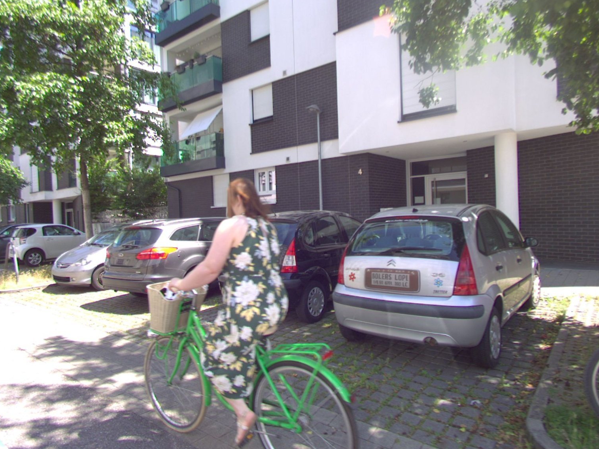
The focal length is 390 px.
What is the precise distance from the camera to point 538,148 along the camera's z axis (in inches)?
398

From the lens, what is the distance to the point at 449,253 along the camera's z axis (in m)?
3.66

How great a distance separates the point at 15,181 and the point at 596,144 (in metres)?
23.2

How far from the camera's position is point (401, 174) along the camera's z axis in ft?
43.6

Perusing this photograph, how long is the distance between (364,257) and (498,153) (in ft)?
23.0

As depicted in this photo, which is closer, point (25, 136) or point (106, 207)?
point (25, 136)

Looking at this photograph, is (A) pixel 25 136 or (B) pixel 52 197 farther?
(B) pixel 52 197

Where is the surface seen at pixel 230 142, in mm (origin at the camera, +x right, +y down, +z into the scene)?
(-2631, -3037, 14858)

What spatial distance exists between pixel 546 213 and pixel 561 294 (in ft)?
15.2

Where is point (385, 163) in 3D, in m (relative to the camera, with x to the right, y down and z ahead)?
(2.65, -1.83, 12.37)

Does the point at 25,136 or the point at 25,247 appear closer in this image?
the point at 25,136

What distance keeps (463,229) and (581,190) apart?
6951 millimetres

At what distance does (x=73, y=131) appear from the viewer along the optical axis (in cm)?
978

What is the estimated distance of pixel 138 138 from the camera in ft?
33.4

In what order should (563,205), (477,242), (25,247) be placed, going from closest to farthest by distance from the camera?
(477,242), (563,205), (25,247)

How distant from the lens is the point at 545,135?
9.97 meters

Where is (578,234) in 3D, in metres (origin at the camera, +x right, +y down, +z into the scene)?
(6.47, 0.23, 9.52)

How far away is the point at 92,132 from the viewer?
10859 millimetres

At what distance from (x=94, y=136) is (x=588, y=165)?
40.8 feet

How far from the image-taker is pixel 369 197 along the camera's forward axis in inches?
453

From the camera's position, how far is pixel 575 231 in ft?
31.4

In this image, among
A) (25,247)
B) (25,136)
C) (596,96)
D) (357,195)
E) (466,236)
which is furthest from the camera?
(25,247)

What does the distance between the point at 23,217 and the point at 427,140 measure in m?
31.0
